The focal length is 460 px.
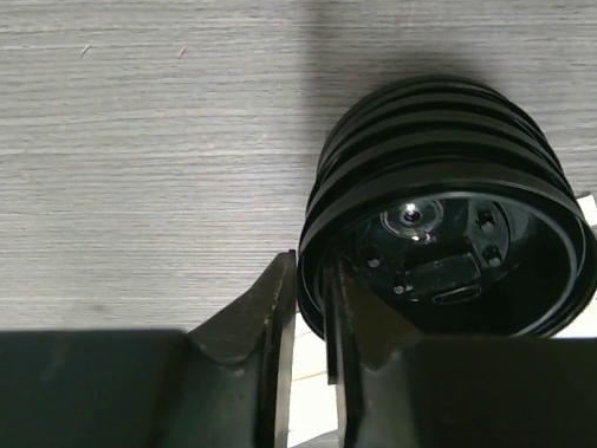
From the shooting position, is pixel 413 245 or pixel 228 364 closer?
pixel 228 364

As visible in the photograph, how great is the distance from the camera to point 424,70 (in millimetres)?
184

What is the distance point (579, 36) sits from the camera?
0.568 ft

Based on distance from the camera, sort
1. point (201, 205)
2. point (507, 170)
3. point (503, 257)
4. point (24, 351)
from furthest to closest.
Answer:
point (201, 205) → point (503, 257) → point (507, 170) → point (24, 351)

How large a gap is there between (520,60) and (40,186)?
222 millimetres

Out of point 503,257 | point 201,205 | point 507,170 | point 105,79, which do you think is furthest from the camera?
point 201,205

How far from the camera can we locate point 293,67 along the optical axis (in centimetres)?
18.8

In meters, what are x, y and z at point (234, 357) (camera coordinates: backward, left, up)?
(-0.067, 0.009, -0.019)

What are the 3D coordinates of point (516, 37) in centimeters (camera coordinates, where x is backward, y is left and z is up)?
(-17.5, -8.6, 7.4)

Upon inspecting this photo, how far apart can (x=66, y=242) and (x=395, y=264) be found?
0.567ft

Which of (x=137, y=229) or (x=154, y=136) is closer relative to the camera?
(x=154, y=136)

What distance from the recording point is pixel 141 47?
18.8 centimetres

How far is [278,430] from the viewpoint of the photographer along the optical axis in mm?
90

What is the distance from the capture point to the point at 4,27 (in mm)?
188

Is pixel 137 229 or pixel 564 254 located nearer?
pixel 564 254

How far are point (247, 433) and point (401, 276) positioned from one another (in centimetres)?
10.3

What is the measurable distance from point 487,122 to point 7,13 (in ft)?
0.613

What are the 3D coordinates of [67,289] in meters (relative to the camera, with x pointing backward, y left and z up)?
(-0.255, 0.124, -0.035)

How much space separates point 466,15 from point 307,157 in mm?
86

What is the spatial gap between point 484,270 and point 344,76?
0.095 m

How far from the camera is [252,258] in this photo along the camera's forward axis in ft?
0.777

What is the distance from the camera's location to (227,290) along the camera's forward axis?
9.77 inches

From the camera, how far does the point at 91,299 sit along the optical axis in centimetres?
25.8
